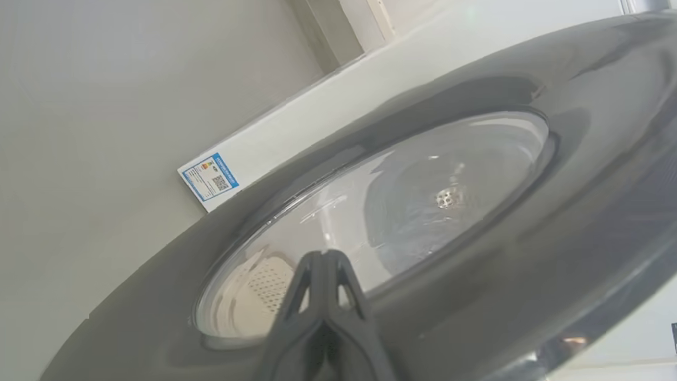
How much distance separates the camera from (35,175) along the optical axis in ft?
1.789

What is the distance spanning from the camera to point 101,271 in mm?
566

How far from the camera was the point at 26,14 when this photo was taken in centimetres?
63.2

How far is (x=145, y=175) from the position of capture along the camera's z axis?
0.690 metres

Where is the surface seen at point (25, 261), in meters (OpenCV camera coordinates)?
(-0.423, 0.095, 0.489)

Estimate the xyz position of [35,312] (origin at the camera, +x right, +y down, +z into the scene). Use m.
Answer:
(-0.400, 0.161, 0.474)

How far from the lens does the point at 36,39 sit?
0.630 meters

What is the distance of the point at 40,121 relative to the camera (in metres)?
0.583

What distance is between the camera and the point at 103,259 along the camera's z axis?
57.8 cm

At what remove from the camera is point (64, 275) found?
52.1 cm

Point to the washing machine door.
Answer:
(613, 178)
